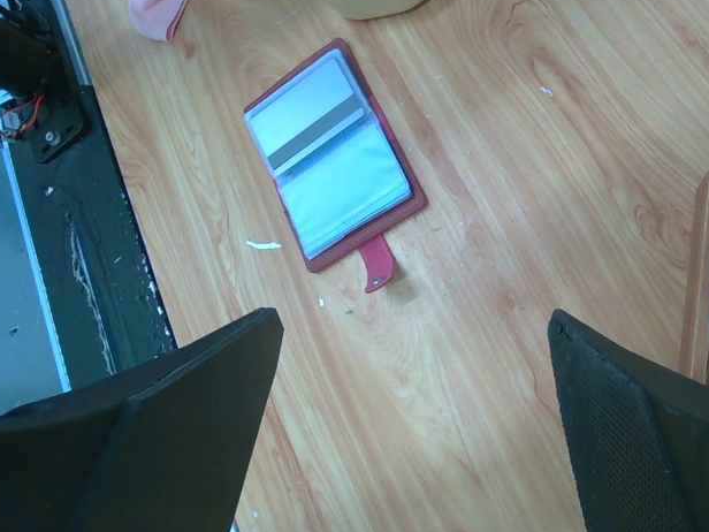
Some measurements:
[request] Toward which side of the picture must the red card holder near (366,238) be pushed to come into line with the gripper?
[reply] Right.
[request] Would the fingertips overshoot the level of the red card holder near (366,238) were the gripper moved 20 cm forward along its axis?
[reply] Yes.
